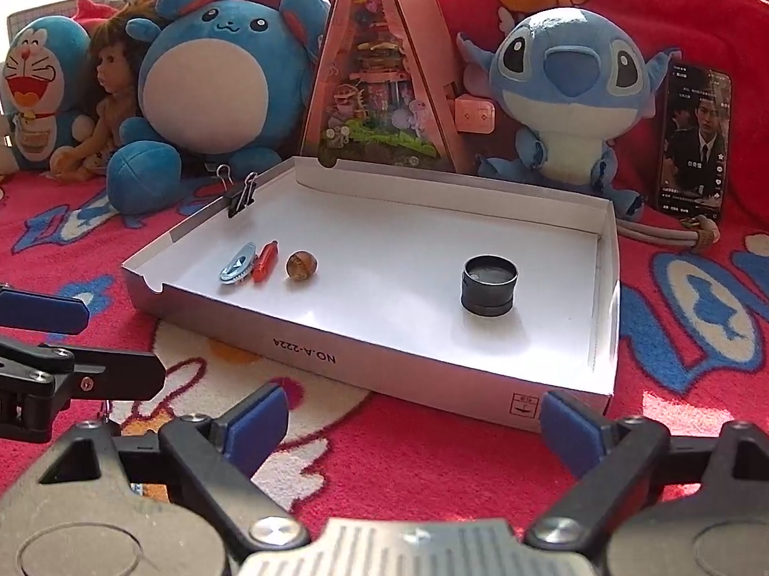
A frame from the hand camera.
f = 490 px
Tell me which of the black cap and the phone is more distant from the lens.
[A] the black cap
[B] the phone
[B]
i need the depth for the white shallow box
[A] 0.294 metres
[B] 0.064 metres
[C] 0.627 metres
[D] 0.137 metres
[A]
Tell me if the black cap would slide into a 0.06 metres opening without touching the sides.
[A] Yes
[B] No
[A]
